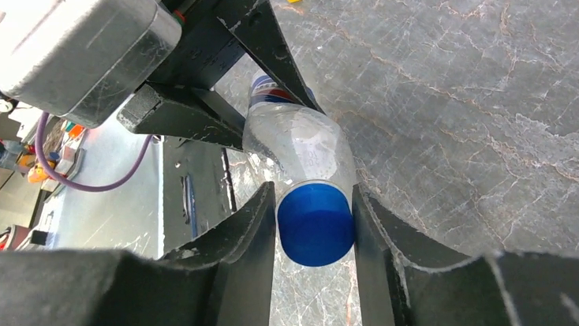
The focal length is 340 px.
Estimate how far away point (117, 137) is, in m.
0.659
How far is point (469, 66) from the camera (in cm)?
25.0
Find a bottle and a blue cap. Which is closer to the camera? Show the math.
Bottle: pixel (294, 140), depth ≈ 16.0 cm
Blue cap: pixel (315, 219), depth ≈ 12.4 cm
Comparison: 12.4 < 16.0
Closer to the camera: blue cap
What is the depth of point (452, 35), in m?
0.271
